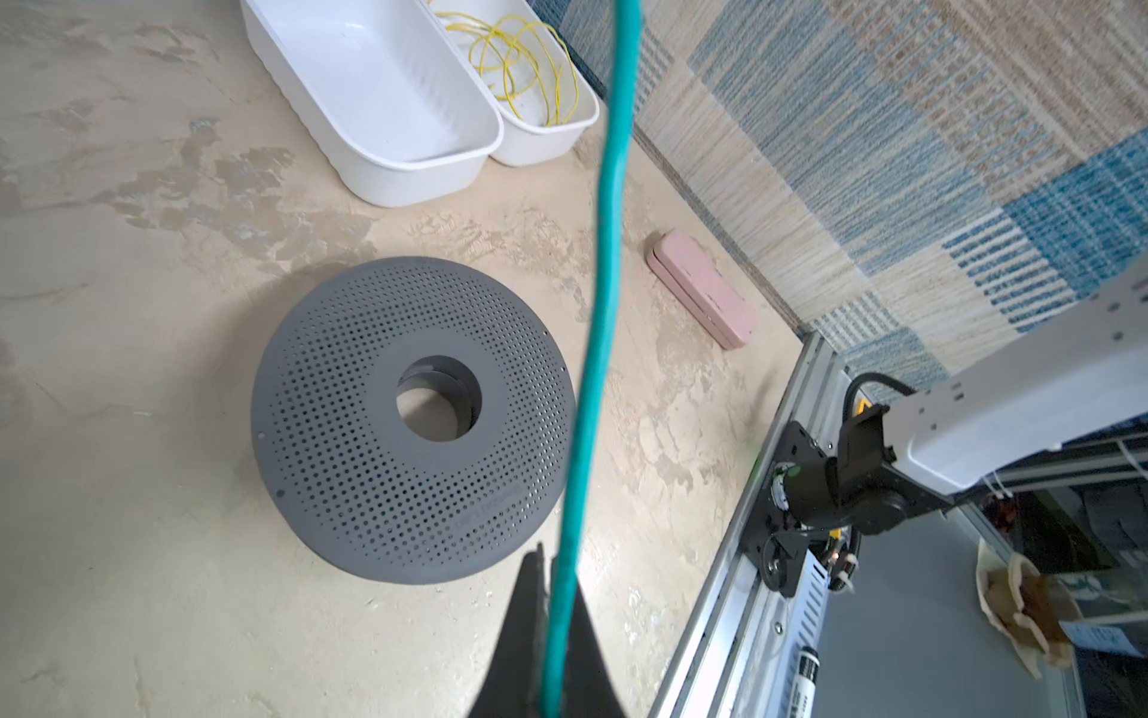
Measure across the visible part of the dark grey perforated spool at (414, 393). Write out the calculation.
Real size ≈ 19.5 cm
Opposite edges: (388, 581), (434, 259)
Size in the image = √((434 - 388)² + (581 - 259)²) = 325 px
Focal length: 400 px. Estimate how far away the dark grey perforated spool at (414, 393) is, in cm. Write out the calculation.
Depth = focal length · real size / size in the image = 400 · 19.5 / 325 = 24.0 cm
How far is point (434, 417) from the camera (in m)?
0.319
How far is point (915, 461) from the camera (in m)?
0.301
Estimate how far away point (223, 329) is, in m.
0.279
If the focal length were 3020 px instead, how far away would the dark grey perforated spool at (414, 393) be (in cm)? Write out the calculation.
Depth = focal length · real size / size in the image = 3020 · 19.5 / 325 = 181.2 cm
